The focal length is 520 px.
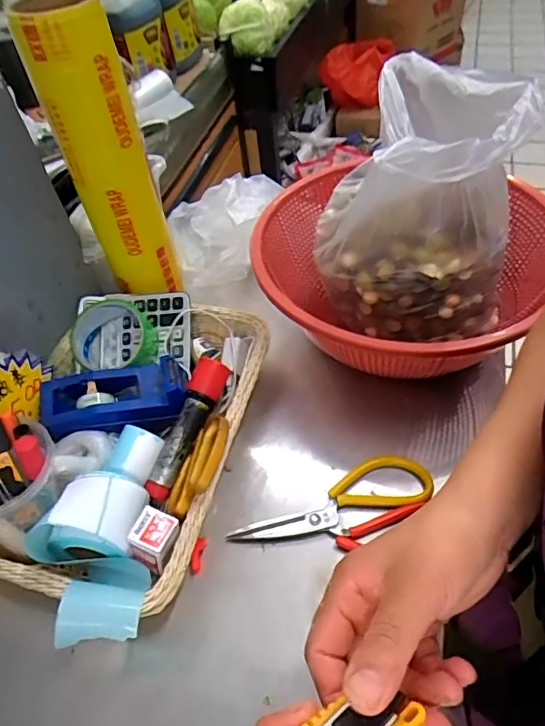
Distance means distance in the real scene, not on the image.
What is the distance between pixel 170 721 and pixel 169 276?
19.24 inches

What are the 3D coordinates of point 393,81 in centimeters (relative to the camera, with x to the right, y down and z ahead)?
(12.8, -29.7, 54.3)

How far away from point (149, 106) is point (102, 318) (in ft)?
2.235

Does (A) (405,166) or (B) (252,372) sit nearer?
(A) (405,166)

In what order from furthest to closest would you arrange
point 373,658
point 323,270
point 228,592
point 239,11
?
point 239,11, point 323,270, point 228,592, point 373,658

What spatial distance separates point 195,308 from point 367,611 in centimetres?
45.2

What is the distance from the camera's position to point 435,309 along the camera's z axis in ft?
1.747

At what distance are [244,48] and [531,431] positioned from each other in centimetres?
147.0

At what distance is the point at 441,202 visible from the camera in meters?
0.448

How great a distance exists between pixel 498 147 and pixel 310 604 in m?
0.413

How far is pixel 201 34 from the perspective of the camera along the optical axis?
4.715 feet

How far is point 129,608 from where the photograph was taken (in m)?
0.421

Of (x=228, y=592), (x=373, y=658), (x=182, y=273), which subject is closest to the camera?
(x=373, y=658)

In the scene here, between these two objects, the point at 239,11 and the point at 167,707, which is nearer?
the point at 167,707

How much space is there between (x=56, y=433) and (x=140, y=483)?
10.3 cm

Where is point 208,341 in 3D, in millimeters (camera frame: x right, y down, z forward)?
(-81, -28, 663)

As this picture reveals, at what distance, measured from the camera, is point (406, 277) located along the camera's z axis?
0.502m

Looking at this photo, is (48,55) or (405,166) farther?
(48,55)

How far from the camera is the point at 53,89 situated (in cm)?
48.5

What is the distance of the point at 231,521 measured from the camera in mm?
527

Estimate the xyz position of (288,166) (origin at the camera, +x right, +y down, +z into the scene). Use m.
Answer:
(0.059, -0.713, 1.871)

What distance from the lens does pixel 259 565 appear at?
502 mm

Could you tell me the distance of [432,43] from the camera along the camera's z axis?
6.660 ft
